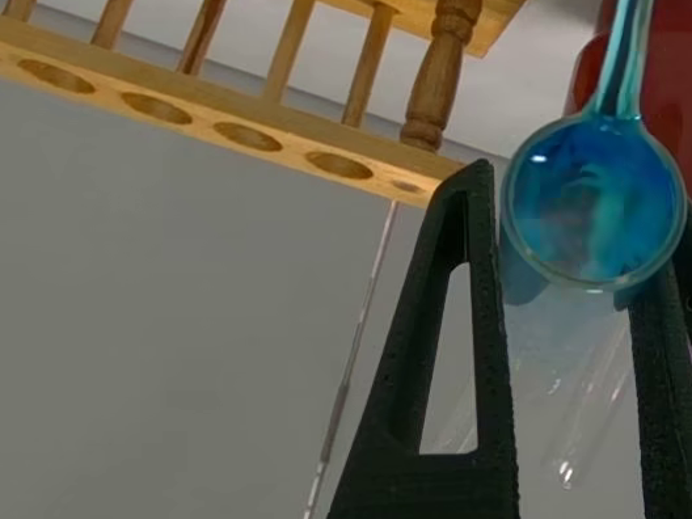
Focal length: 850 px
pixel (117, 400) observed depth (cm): 45.8
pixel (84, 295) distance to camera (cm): 46.1
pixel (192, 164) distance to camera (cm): 47.5
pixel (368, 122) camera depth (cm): 48.9
